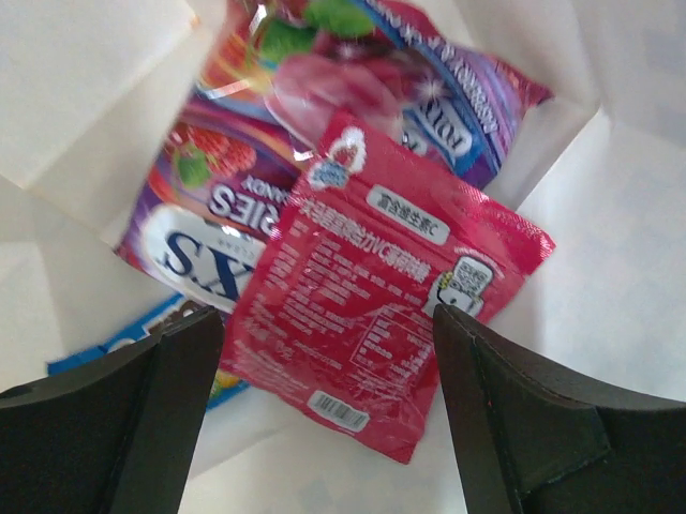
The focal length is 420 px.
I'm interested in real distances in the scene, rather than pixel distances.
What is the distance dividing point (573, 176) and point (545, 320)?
2.52 inches

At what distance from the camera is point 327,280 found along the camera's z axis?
137mm

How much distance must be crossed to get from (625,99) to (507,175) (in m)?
0.059

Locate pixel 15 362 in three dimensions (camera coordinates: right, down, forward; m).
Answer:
(-0.198, 0.060, 0.248)

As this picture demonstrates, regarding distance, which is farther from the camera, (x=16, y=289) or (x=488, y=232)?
(x=16, y=289)

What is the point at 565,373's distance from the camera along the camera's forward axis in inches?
3.36

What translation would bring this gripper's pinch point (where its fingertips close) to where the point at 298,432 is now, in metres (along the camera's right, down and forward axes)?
(-0.015, 0.058, 0.040)

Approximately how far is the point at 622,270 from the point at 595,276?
1.0cm

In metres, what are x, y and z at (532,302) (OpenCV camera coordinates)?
(0.077, 0.017, 0.174)

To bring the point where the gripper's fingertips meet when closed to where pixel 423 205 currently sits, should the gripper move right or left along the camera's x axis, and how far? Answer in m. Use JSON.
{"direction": "right", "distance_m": 0.031}

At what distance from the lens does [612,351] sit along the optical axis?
0.162m

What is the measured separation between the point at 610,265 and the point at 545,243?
0.053m

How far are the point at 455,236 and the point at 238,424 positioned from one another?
0.136m

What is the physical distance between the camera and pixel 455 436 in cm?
12.3

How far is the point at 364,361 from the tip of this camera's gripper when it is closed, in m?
0.021

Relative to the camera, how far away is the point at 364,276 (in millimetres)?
136

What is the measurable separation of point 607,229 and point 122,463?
0.184 m

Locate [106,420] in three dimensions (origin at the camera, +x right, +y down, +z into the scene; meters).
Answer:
(-0.044, 0.029, 0.076)

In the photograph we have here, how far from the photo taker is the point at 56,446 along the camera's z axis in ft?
0.207

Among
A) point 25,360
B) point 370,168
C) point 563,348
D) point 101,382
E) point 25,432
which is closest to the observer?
point 25,432

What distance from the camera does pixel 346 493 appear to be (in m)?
0.179

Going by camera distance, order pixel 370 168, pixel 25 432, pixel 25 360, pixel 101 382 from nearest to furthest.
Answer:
pixel 25 432, pixel 101 382, pixel 370 168, pixel 25 360

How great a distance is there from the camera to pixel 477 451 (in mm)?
101

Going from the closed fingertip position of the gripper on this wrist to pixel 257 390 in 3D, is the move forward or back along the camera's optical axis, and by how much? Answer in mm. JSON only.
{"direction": "forward", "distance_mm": 48}

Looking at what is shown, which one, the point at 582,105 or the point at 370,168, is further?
the point at 582,105

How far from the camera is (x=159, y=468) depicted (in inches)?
3.83
